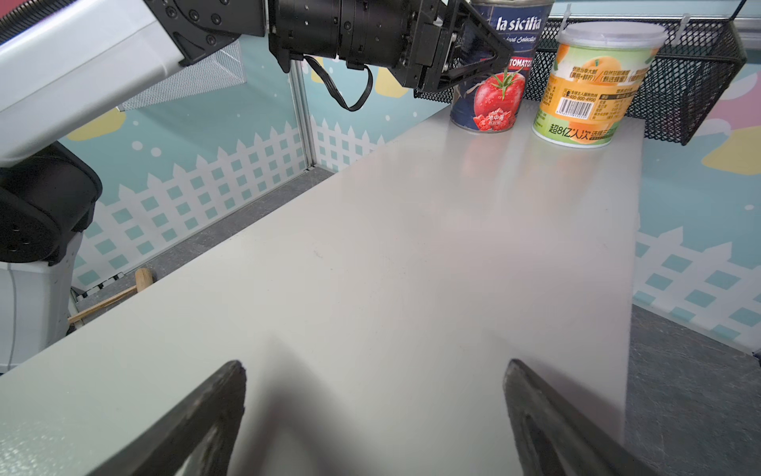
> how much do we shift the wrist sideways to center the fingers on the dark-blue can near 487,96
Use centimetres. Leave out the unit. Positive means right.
12.2
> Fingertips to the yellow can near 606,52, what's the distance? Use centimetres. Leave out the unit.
29.1
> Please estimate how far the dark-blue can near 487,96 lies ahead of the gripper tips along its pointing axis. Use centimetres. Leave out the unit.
24.3
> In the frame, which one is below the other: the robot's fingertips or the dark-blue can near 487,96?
the robot's fingertips
